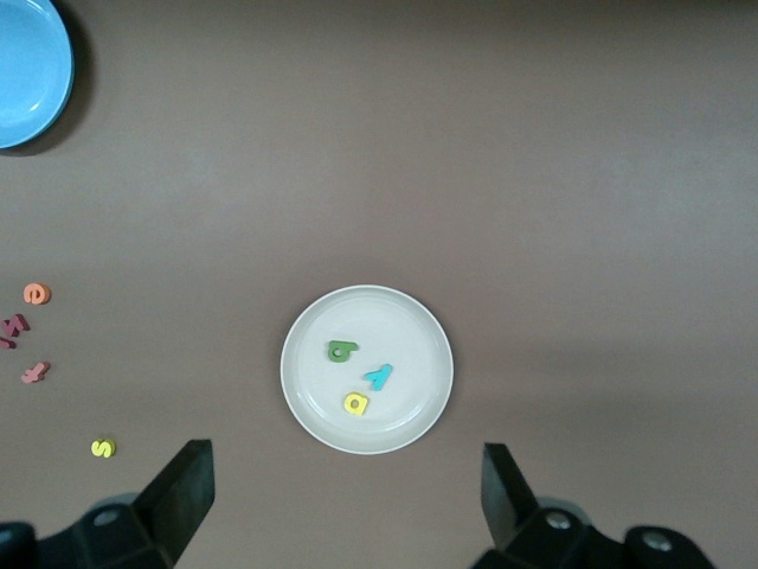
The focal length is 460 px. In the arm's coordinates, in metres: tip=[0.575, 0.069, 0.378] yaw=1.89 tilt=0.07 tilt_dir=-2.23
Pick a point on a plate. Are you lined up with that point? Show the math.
Plate: at (367, 394)
Where the gripper would land: (382, 318)
Offset right in the picture ~ -0.019 m
Offset up in the picture ~ -0.090 m
Picture right, in the arm's axes = (cos(yaw), sin(yaw)) = (cos(1.89), sin(1.89)) = (-0.314, 0.949)
Picture up, in the arm's axes = (-sin(yaw), cos(yaw)) = (-0.949, -0.314)
Move = offset right * picture right + offset up * picture up = -0.019 * (-0.314, 0.949) + (-0.090) * (-0.949, -0.314) = (0.091, 0.010) m
New position = tip + move = (0.575, 0.069) + (0.091, 0.010) = (0.666, 0.079) m
Distance to move = sqrt(0.091**2 + 0.010**2) = 0.092 m
Lined up (within 0.02 m)? 0.092 >= 0.02, so no
